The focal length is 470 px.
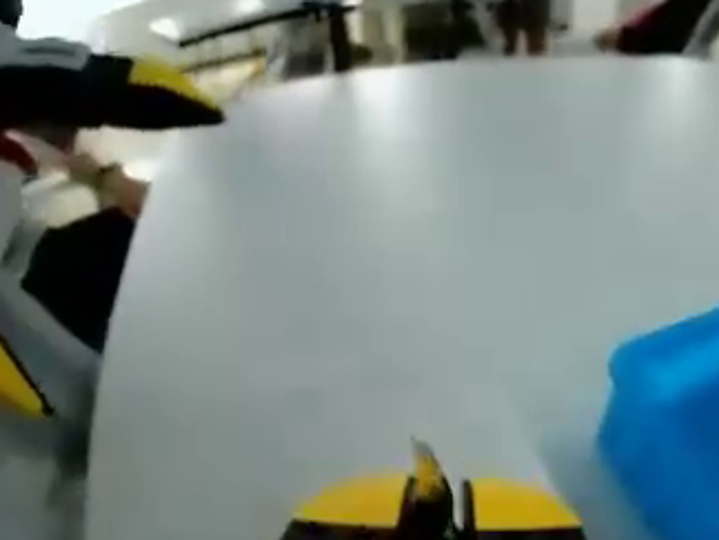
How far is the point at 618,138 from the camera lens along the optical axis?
432mm

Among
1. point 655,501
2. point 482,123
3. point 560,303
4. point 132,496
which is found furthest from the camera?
point 482,123

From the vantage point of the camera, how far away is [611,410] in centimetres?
17.4

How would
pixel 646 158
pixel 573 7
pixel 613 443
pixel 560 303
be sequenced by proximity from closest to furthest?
pixel 613 443 < pixel 560 303 < pixel 646 158 < pixel 573 7

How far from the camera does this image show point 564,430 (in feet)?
0.656

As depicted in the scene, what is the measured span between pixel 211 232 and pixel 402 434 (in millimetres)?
234

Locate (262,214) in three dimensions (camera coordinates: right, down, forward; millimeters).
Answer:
(-80, -44, 379)

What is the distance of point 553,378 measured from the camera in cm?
22.4

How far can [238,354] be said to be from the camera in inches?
10.39

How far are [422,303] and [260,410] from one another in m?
0.114

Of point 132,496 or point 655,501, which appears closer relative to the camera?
point 655,501

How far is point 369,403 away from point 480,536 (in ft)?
0.508

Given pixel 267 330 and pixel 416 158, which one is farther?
pixel 416 158

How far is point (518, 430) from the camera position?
0.674 ft

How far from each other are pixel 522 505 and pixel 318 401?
158 mm

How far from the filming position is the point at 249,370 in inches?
10.03

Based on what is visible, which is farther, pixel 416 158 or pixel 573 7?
pixel 573 7

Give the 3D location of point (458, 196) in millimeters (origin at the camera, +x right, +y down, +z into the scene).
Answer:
(79, -59, 368)

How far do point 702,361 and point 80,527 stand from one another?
332 mm

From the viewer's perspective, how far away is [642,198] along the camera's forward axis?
1.112 feet

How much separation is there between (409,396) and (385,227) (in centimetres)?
14.9

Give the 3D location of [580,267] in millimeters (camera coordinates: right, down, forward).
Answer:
(145, 0, 286)

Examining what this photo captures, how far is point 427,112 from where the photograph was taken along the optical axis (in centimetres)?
51.8
